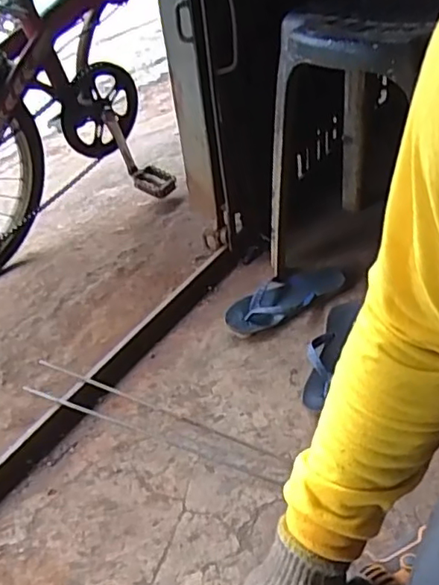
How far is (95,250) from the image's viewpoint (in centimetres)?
128.7

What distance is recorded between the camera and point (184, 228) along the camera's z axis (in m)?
1.276

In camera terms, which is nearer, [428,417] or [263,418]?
[428,417]

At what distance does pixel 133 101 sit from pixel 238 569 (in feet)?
3.451

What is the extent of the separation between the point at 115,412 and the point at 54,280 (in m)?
0.438

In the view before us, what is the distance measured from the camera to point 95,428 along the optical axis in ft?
2.719

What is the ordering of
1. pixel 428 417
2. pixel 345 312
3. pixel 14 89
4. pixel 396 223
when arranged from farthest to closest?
pixel 14 89 > pixel 345 312 > pixel 428 417 > pixel 396 223

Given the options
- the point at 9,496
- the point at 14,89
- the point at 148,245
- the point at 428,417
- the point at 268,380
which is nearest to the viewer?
the point at 428,417

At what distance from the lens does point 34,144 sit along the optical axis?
1248 millimetres

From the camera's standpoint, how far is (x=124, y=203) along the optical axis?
148.9 centimetres

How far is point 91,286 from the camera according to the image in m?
1.144

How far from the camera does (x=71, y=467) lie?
0.787 metres

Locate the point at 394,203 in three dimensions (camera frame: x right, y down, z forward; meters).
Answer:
(0.099, -0.050, 0.318)

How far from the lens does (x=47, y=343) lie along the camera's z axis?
1024mm

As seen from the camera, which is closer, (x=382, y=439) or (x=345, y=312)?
(x=382, y=439)

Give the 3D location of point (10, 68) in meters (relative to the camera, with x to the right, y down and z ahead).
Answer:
(-0.377, -0.409, 1.119)

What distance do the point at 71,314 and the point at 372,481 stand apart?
774 mm

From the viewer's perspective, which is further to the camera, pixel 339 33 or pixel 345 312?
pixel 345 312

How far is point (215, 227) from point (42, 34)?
0.478 metres

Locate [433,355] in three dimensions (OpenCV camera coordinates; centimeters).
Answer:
(14.3, 4.3, 37.6)

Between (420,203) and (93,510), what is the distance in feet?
1.983

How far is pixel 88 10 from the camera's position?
1.177 m

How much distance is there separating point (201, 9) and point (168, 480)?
674 mm
